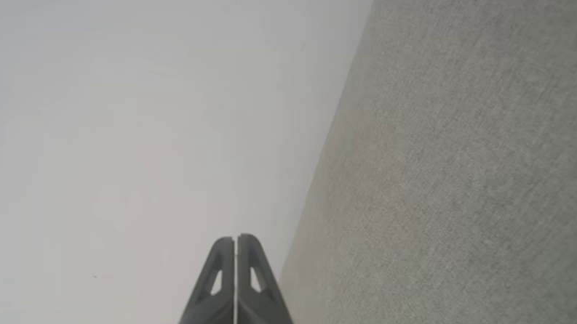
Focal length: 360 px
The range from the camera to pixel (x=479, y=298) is 17.7cm.
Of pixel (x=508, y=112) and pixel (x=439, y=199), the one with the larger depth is pixel (x=439, y=199).
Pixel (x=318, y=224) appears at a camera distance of 39.1cm.
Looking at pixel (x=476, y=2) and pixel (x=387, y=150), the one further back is pixel (x=387, y=150).
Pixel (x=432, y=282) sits 20.6cm from the camera.
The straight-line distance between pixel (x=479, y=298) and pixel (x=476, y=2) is 15.7cm.
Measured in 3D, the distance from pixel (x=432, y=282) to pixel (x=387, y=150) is 10.2cm.
